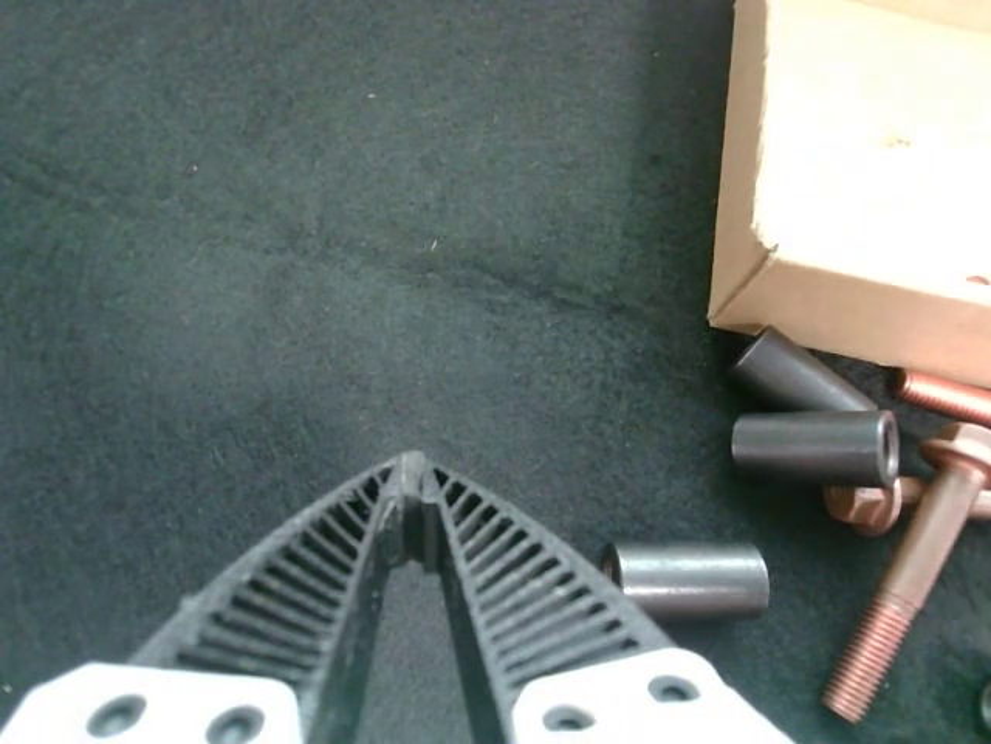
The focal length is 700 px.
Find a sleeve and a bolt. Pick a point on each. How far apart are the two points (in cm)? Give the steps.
Sleeve: at (685, 577), depth ≈ 17.5 cm
Bolt: at (906, 597), depth ≈ 17.3 cm
Difference in the image plane ≈ 5.4 cm
Depth difference = 17.5 - 17.3 = 0.2 cm
Total distance = sqrt(difference in the image plane^2 + depth difference^2) = sqrt(5.4^2 + 0.2^2) = 5.4 cm
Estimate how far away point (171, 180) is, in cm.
23.9
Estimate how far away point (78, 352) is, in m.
0.21
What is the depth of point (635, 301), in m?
0.22
